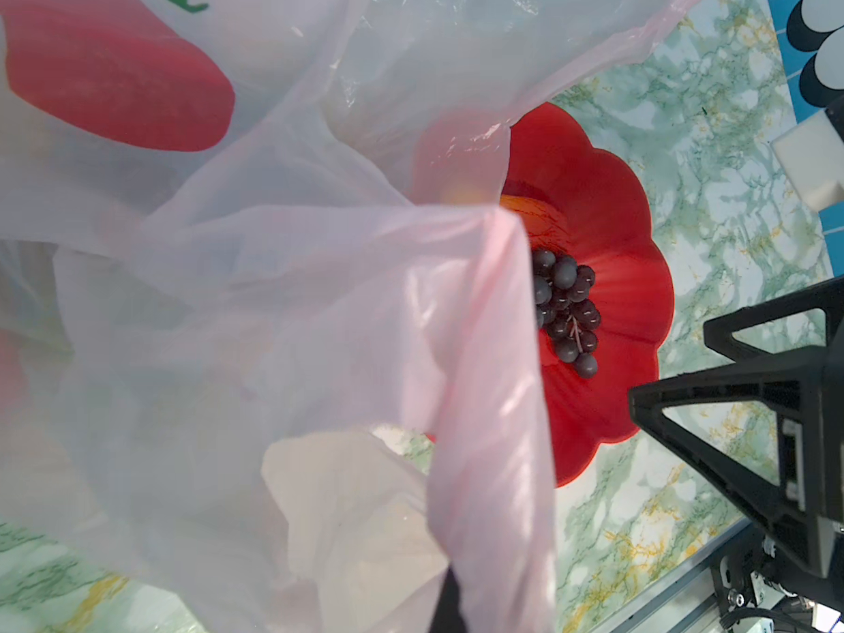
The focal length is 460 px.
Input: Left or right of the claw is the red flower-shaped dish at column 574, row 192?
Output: right
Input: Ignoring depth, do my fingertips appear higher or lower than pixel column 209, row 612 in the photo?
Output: higher
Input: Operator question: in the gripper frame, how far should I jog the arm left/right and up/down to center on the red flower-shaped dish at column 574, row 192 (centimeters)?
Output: 8.0 centimeters right; 3.3 centimeters down
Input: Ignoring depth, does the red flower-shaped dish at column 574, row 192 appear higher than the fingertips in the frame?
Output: yes
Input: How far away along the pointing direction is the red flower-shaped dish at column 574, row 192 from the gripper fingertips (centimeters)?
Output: about 31.1 centimeters
